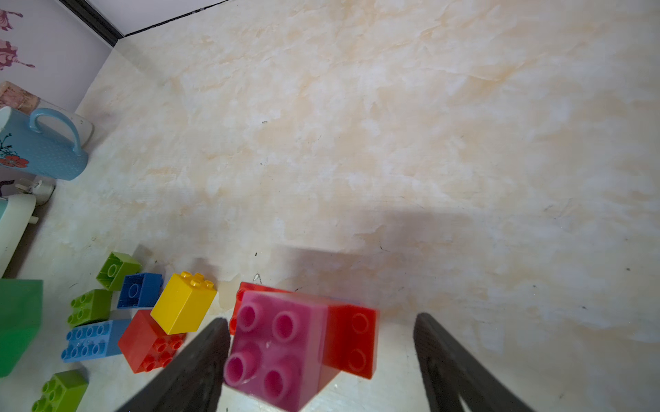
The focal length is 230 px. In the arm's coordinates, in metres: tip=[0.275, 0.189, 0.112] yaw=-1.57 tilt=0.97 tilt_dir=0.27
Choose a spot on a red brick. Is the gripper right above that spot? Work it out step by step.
Red brick: at (353, 342)
Where the gripper would land: (323, 329)
Error right in the image: about 0.002 m
Error up in the image: about -0.007 m
Image right, in the arm's axes = (cos(yaw), sin(yaw)) = (cos(-1.57), sin(-1.57)) = (0.001, -1.000)
Image up, in the arm's axes = (-sin(yaw), cos(yaw)) = (1.000, 0.001)
Move = error right * image right + error up * image up = 0.002 * (0.001, -1.000) + (-0.007) * (1.000, 0.001) = (-0.007, -0.002) m
Target = tip + move = (0.275, 0.189) + (-0.007, -0.002) = (0.268, 0.187) m
Length of the move = sqrt((-0.007)^2 + (-0.002)^2) = 0.007 m
Lined up (within 0.02 m)? 0.007 < 0.02, so yes
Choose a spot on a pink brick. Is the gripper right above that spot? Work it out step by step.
Pink brick: at (275, 342)
Where the gripper would land: (323, 329)
Error right in the image: about -0.012 m
Error up in the image: about -0.004 m
Image right, in the arm's axes = (cos(yaw), sin(yaw)) = (cos(-1.57), sin(-1.57)) = (0.001, -1.000)
Image up, in the arm's axes = (-sin(yaw), cos(yaw)) = (1.000, 0.001)
Move = error right * image right + error up * image up = -0.012 * (0.001, -1.000) + (-0.004) * (1.000, 0.001) = (-0.004, 0.012) m
Target = tip + move = (0.275, 0.189) + (-0.004, 0.012) = (0.271, 0.201) m
Length of the move = sqrt((-0.004)^2 + 0.012^2) = 0.013 m
Lined up (within 0.02 m)? 0.013 < 0.02, so yes
